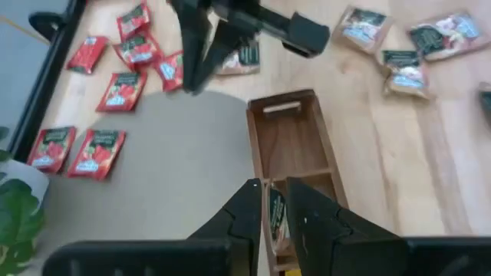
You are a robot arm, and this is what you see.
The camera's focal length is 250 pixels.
<question>fingertips to the wooden tray at [291, 138], forward component along the gripper's pointing direction only? Answer in a sentence.</question>
<answer>The along-axis distance from the fingertips to the wooden tray at [291, 138] works out to 18.8 centimetres.</answer>
<question>Tell me which way, left or right, the TCP should go for the wooden tray at [291, 138]. Answer in a sentence.</question>
<answer>To bring the tool in line with the wooden tray at [291, 138], nudge it right.</answer>
